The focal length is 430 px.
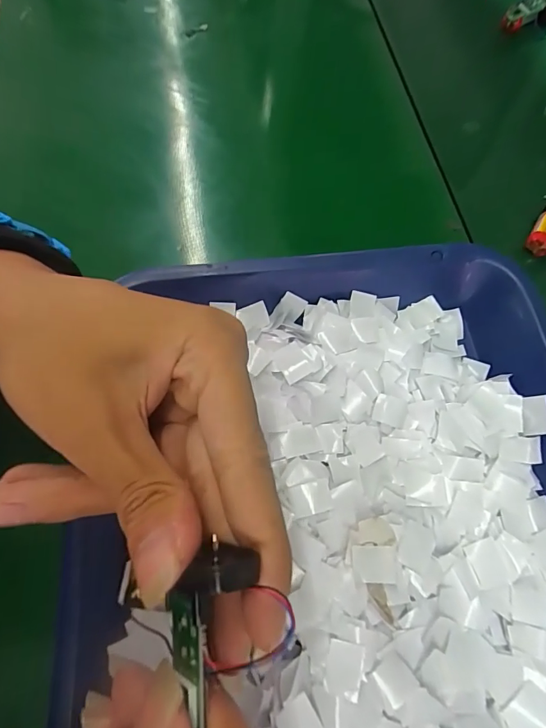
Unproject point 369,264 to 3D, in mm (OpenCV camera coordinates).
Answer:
(57, -59, 248)

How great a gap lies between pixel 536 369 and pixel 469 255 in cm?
7.4

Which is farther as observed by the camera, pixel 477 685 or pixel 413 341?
pixel 413 341

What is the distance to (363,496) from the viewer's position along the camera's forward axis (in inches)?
8.51

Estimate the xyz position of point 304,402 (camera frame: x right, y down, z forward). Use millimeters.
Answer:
(17, 19, 224)

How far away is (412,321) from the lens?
10.08 inches

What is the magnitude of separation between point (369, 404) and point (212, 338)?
12.3cm

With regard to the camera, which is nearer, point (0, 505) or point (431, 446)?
point (0, 505)

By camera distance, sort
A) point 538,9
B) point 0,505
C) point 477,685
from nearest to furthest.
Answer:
point 0,505
point 477,685
point 538,9

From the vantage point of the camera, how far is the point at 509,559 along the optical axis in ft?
0.68

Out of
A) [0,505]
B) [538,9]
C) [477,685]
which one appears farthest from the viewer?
[538,9]

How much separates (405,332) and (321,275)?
0.06m

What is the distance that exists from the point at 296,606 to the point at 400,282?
17.9 cm

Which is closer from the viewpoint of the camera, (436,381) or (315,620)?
(315,620)

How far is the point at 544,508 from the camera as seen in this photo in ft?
0.71

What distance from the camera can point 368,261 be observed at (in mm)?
247

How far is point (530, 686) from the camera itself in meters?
0.20

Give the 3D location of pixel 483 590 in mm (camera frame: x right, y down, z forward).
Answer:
(98, 104, 206)

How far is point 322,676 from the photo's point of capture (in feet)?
0.63

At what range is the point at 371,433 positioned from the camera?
22.7 centimetres

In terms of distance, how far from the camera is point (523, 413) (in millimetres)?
229

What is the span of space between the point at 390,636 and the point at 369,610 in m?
0.01

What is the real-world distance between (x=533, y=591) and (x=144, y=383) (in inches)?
7.88
